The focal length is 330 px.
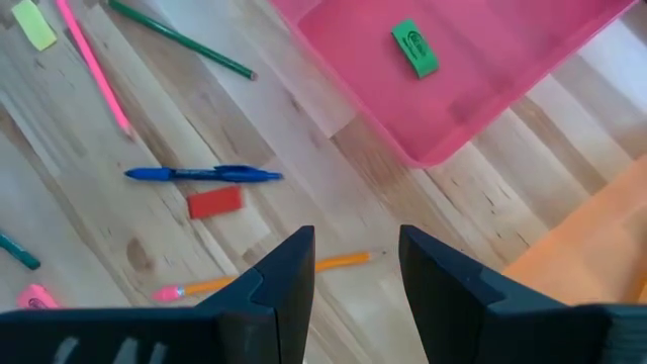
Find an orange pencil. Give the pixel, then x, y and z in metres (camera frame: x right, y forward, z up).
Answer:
(342, 262), at (0.010, 0.274, -0.066)

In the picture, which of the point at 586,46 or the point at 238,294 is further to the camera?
the point at 586,46

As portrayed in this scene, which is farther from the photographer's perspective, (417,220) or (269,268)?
(417,220)

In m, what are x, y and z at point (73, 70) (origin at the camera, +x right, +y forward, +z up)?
(-0.247, 0.311, 0.109)

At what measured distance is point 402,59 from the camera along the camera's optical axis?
0.937 feet

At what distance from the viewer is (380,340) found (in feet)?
0.874

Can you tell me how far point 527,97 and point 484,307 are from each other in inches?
10.73

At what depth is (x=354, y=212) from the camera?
0.278 metres

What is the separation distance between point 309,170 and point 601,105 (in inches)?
9.73

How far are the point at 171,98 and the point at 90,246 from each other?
0.152m

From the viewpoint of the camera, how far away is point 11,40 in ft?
1.048

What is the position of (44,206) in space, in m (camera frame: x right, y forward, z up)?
(-0.265, 0.301, -0.022)

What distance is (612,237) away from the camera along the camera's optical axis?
0.849ft

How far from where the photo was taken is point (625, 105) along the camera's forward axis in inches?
10.48

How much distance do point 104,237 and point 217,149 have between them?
0.130m

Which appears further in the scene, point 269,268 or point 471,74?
point 471,74

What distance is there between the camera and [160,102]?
30.1cm

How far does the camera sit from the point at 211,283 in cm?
28.1
